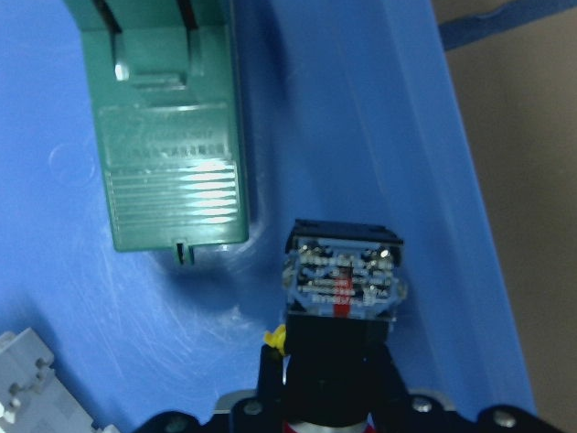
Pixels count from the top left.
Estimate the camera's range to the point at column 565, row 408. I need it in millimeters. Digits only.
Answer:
193
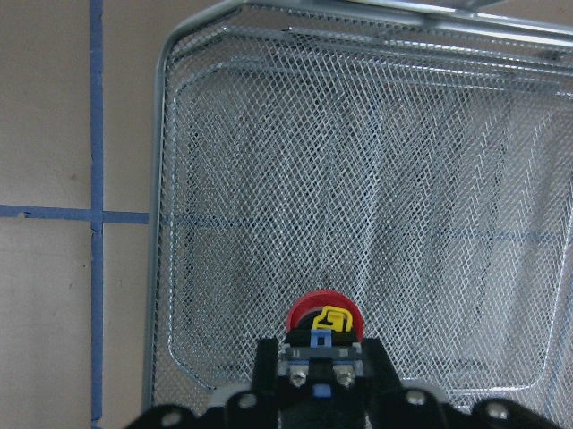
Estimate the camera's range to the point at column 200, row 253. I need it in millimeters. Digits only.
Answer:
367
